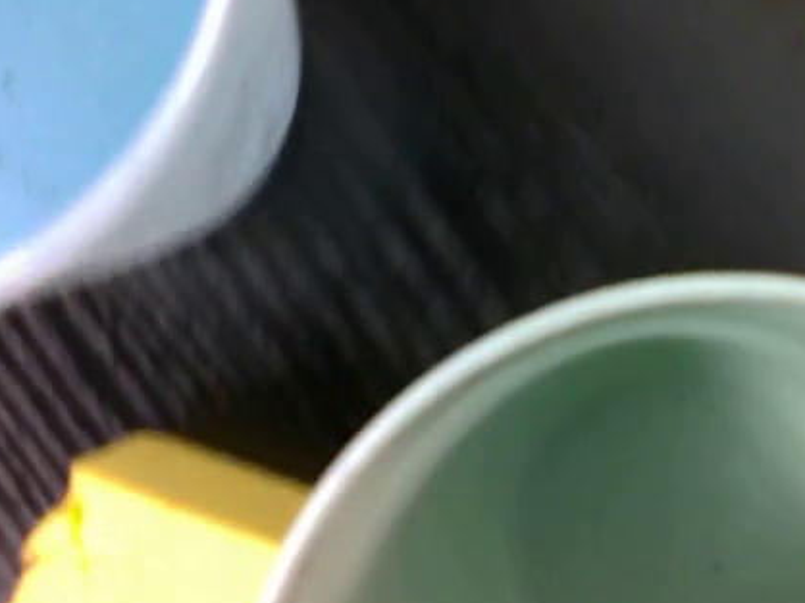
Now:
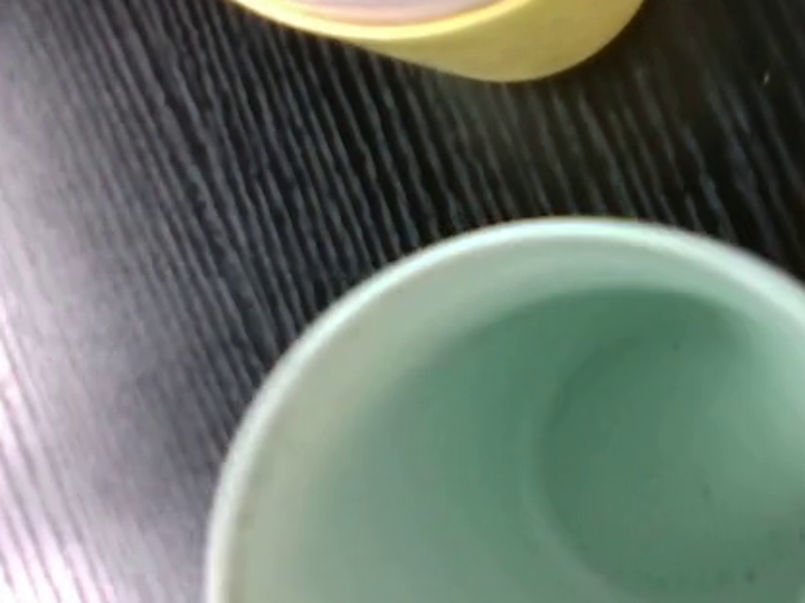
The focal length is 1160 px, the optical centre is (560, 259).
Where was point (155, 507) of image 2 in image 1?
out of view
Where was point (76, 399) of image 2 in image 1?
out of view
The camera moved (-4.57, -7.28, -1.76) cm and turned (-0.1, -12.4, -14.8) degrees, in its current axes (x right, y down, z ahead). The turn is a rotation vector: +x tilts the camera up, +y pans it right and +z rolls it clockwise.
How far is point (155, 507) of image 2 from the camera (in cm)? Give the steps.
Match in image 1: out of view, so can't triangulate
Depth ≈ 25.1 cm
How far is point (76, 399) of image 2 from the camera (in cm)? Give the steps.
Match in image 1: out of view, so can't triangulate
Depth ≈ 25.4 cm
